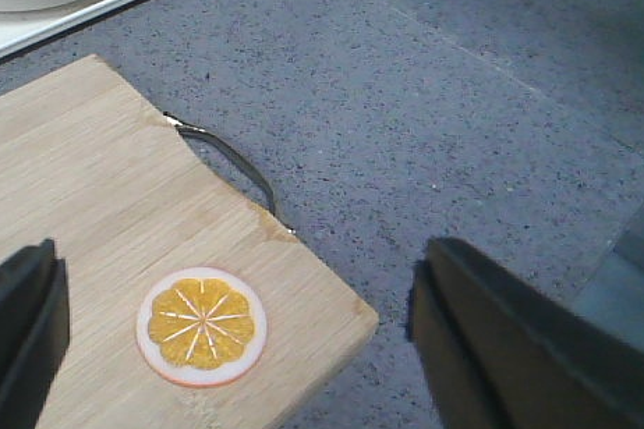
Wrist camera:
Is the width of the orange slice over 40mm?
yep
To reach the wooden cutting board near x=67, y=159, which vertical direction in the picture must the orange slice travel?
up
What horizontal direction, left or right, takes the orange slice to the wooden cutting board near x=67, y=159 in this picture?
left
